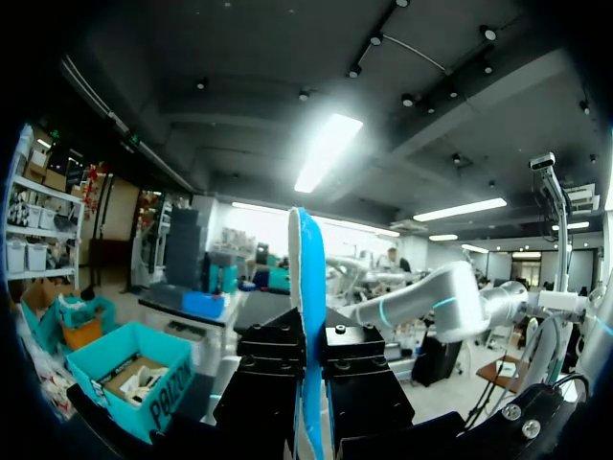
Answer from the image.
How far does the spot at (255, 76) lie from the point of view of this shot?
(1) 1.71 m
(2) 0.95 m
1
Which sits in front relative to the camera, the spot at (366, 95) or the spot at (217, 194)?
(1) the spot at (217, 194)
(2) the spot at (366, 95)
2
From the camera's point of view, how much farther is the spot at (244, 248) than the spot at (457, 144)?
(1) 1.87 m
(2) 2.66 m
2
